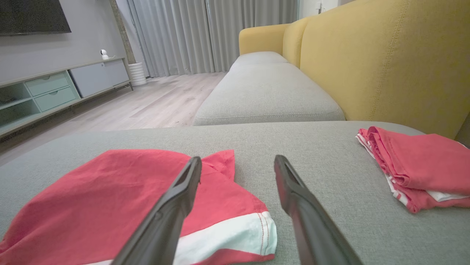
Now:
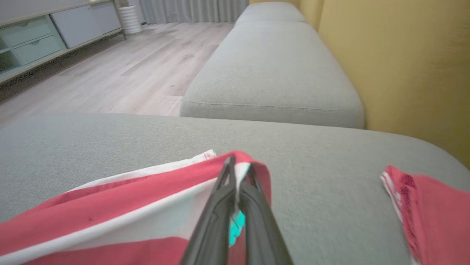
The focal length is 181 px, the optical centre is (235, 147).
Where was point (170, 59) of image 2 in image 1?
[173, 102]
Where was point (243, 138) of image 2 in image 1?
[249, 128]
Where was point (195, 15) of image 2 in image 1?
[193, 68]
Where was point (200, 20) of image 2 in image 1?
[198, 72]
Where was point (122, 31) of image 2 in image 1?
[130, 83]
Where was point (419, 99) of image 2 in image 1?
[381, 94]
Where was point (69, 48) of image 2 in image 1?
[83, 97]
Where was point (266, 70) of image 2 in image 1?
[260, 92]
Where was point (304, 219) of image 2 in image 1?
[302, 162]
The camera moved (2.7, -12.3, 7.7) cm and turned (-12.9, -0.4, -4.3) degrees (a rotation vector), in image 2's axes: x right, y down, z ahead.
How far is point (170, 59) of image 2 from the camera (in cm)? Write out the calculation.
Match in image 1: (173, 102)
Lens distortion: small
Without the rotation = (173, 102) rotated by (12.9, 0.4, 4.3) degrees = (174, 50)
Parallax in y = 50 - 59 = -9 px, too small to triangulate
Estimated depth ≈ 181.7 cm
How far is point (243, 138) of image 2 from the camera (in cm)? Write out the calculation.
Match in image 1: (249, 128)
Lens distortion: small
Without the rotation = (249, 128) rotated by (12.9, 0.4, 4.3) degrees = (254, 86)
Parallax in y = 86 - 138 = -52 px
Pixels from centre = 86 - 147 = -61 px
Depth = (focal length * move down - pixels from centre * move ahead) / parallax = (181 * (-12.3) - (-61) * 7.7) / (-52) = (-2226.3 - (-469.7)) / (-52) = -1756.6 / (-52) = 33.8 cm
